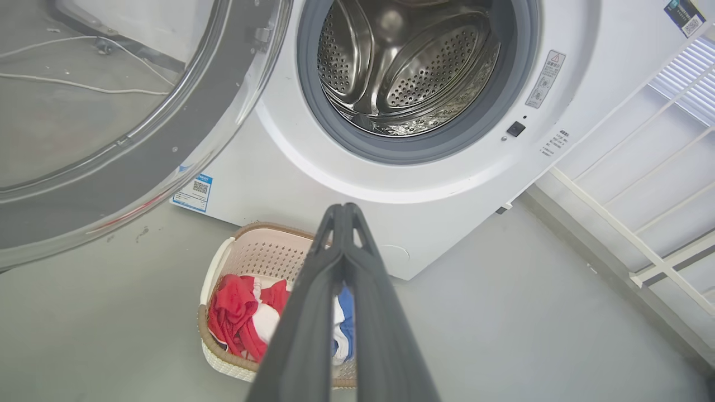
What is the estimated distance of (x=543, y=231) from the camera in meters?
1.502

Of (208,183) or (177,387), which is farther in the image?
(208,183)

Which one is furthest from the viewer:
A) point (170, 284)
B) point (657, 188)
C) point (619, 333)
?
point (657, 188)

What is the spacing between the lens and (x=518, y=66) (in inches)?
15.50

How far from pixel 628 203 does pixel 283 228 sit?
2096mm

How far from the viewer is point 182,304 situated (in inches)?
19.14

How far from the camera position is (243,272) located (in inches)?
20.28

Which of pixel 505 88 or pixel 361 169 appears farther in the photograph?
pixel 361 169

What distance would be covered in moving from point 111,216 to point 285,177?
0.300m

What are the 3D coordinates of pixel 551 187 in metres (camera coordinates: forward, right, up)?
(1.848, 1.342, 0.034)

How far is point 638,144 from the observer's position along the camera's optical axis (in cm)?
150.3

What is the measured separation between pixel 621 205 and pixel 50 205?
236.0 cm

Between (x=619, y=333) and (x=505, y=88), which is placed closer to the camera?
(x=505, y=88)

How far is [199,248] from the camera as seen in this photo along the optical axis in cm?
57.0

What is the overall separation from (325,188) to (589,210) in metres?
1.994

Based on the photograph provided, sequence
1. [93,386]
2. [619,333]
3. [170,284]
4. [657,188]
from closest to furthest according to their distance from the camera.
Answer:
[93,386], [170,284], [619,333], [657,188]

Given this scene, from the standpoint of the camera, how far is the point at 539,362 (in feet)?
2.619

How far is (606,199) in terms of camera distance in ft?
5.459

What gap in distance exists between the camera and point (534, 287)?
41.92 inches

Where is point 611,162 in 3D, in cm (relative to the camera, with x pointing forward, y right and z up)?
(160.7, 156.3, 18.4)

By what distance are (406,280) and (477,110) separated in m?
0.482

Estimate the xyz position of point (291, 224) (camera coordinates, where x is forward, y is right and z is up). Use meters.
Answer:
(0.603, -0.141, -0.070)

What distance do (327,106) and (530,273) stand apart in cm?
113.7
